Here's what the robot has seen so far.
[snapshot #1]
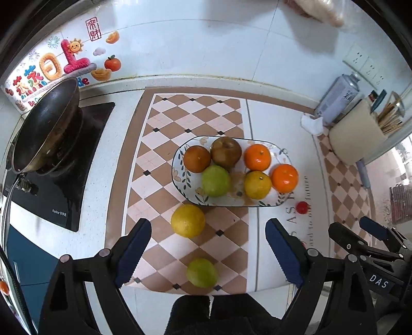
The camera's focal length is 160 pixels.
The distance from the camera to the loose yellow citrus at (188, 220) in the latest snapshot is 256 millimetres.
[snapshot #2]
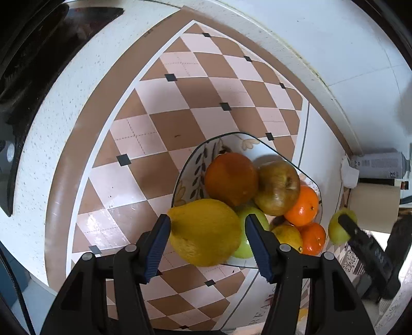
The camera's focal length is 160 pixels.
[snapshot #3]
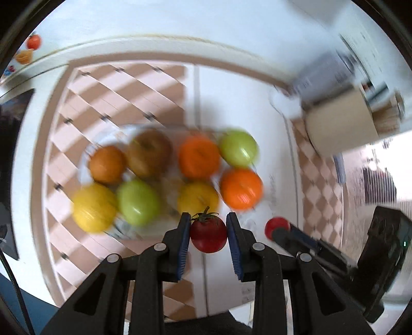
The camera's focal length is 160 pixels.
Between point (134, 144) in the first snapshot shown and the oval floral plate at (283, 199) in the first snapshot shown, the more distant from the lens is point (134, 144) in the first snapshot shown.
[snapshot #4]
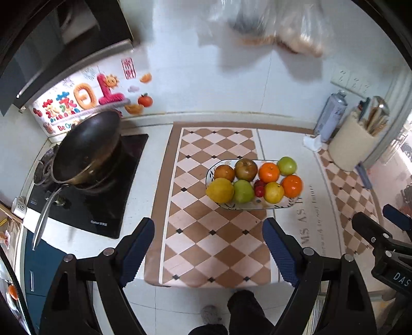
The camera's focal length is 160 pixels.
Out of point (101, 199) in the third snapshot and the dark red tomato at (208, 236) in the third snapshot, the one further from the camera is point (101, 199) in the third snapshot.
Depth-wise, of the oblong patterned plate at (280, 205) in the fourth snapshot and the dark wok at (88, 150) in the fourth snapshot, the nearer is the oblong patterned plate.
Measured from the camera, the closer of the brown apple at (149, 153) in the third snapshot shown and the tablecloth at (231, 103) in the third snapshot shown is the brown apple.
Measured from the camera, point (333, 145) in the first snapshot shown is 410 millimetres away.
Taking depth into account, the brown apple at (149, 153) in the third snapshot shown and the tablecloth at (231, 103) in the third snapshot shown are 214 millimetres apart.
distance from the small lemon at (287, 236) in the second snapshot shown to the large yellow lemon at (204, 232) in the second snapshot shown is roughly 138 millimetres
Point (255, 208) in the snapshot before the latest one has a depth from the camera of 282 millimetres.
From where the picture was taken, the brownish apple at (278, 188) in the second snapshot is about 153 millimetres away.
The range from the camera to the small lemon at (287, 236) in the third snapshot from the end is 182 millimetres.
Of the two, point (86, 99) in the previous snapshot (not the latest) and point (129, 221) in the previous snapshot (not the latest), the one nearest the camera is point (129, 221) in the previous snapshot (not the latest).
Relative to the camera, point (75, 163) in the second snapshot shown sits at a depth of 137 millimetres.
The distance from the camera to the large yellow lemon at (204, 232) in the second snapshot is 109 millimetres.
